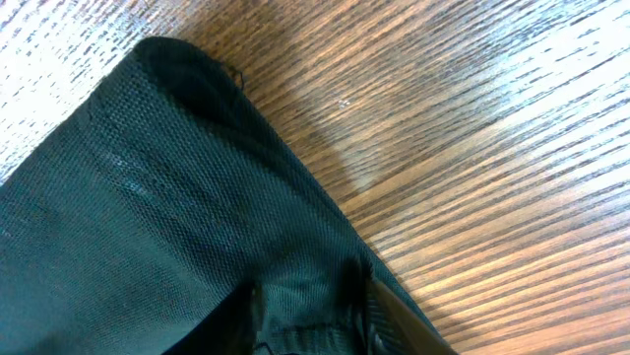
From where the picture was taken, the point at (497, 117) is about eight centimetres away.
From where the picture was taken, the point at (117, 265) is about ten centimetres away.
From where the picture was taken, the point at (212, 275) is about nine centimetres away.
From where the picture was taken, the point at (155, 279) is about ten centimetres away.
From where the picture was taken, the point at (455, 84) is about eight centimetres away.
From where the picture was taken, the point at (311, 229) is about nine centimetres away.
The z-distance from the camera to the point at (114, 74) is seven centimetres.
